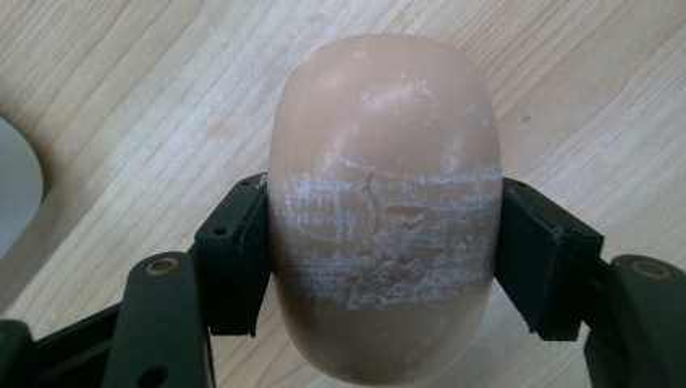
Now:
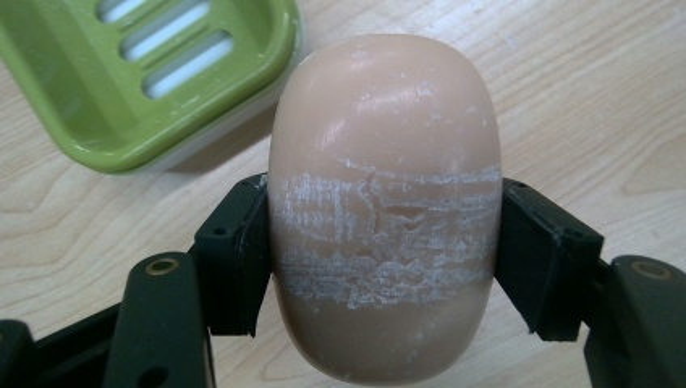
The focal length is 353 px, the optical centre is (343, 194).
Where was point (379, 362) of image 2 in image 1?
moved
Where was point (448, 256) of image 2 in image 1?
moved
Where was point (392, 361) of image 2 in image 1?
moved
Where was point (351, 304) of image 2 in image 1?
moved
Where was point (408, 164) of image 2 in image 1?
moved
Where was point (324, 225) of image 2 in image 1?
moved
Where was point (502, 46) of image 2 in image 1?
[263, 75]
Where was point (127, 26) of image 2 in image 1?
out of view
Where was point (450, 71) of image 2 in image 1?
moved
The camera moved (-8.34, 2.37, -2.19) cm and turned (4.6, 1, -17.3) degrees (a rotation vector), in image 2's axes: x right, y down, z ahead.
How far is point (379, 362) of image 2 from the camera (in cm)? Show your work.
Same point in image 1: it moved, so can't triangulate
Depth by eye ≈ 7.6 cm
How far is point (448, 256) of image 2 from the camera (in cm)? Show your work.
Same point in image 1: it moved, so can't triangulate
Depth by eye ≈ 7.0 cm
